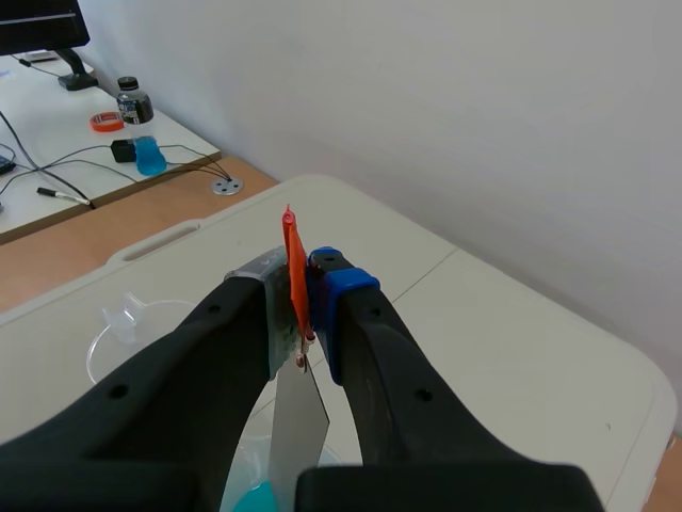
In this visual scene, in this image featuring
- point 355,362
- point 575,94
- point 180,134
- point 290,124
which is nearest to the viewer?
point 355,362

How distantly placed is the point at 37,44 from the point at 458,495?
1514mm

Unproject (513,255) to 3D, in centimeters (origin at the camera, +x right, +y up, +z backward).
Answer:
(26.5, -0.3, -66.7)

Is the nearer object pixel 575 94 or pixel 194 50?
pixel 575 94

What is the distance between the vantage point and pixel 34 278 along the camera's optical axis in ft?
2.480

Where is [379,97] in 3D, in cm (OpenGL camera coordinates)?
(5.4, 26.2, -70.0)

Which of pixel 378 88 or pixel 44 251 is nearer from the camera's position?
pixel 378 88

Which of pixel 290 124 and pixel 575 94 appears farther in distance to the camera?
pixel 290 124

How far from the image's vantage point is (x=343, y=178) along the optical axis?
0.861 m

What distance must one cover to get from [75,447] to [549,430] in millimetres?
407

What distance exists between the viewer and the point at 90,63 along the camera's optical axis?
1498 millimetres

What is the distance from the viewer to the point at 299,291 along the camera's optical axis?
0.112m

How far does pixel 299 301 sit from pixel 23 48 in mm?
1445

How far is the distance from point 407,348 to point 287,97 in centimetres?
86.4

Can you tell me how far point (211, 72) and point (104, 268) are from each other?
0.690 meters

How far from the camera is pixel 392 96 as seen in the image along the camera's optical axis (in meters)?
0.682

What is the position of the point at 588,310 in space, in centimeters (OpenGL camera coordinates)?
(36.1, -8.6, -61.9)

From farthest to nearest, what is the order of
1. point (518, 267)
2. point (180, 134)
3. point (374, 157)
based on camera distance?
point (180, 134) → point (374, 157) → point (518, 267)

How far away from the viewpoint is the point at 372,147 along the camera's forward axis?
2.514 feet

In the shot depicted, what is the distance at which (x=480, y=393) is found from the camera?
1.296 ft

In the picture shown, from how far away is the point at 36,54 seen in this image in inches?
58.83

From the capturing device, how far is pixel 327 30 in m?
0.706

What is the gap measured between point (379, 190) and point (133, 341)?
1.813 feet
